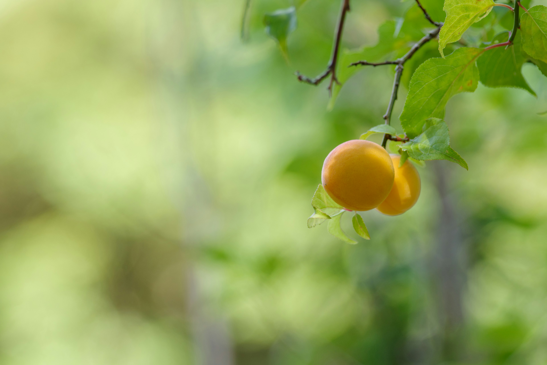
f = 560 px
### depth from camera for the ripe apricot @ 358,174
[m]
0.262 m.

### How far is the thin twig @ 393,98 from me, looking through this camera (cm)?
27.8 cm.

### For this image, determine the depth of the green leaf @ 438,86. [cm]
28.3 cm.

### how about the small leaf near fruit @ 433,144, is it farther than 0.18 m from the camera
Yes.

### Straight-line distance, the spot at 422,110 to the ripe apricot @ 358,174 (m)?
0.051 m.

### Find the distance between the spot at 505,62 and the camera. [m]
0.307 m.

